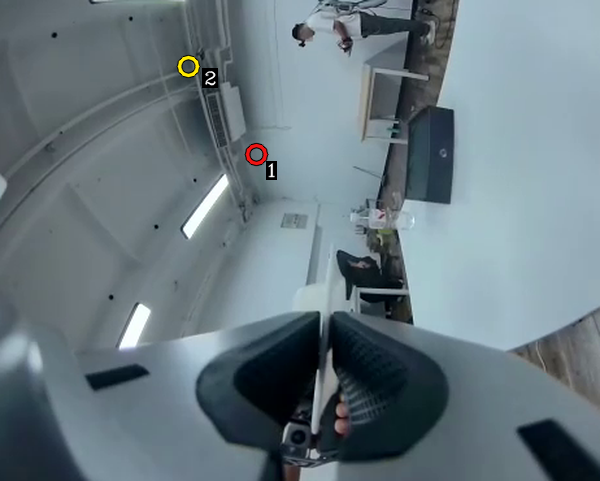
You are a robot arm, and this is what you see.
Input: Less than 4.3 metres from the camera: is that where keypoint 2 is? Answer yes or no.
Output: Yes
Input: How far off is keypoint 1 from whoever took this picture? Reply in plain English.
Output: About 3.78 metres from the camera.
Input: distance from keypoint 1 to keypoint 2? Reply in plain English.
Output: Roughly 2.03 metres in a straight line.
